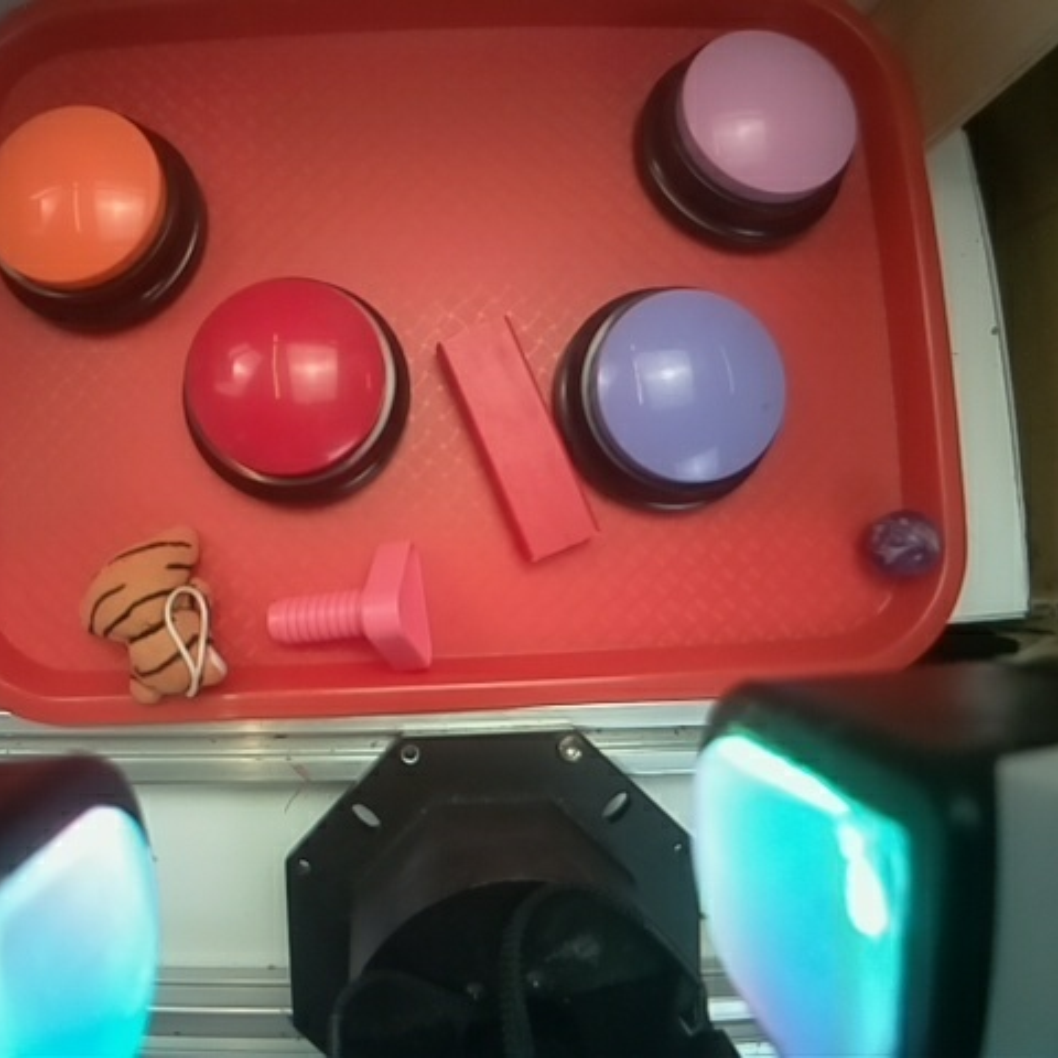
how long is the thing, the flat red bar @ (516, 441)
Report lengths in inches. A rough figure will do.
4 in
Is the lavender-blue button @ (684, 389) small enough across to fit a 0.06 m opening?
no
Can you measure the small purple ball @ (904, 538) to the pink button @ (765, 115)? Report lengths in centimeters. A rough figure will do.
17 cm
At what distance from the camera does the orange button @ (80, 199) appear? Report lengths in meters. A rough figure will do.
0.25 m
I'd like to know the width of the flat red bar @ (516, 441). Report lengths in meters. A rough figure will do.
0.03 m
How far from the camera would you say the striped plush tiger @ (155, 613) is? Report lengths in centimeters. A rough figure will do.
25 cm
